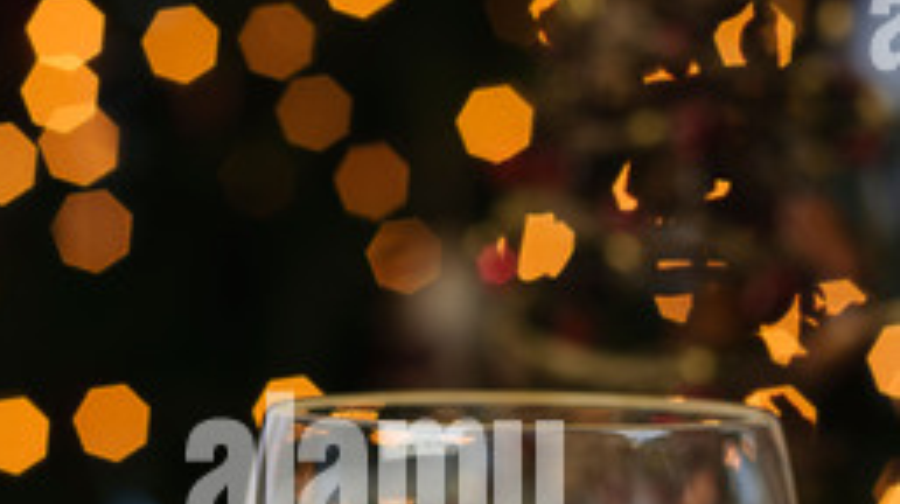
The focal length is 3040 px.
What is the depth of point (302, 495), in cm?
46.3
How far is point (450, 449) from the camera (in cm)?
45.1
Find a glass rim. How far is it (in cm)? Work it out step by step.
Position in the image: (541, 400)
Edge pixels: (295, 400), (779, 421)
Span in the image = sqrt((779 - 295)**2 + (421 - 400)**2) = 484 px
Actual span ~ 7.4 cm
Depth = focal length * actual span / span in the image = 3040 * 7.4 / 484 = 46.5 cm
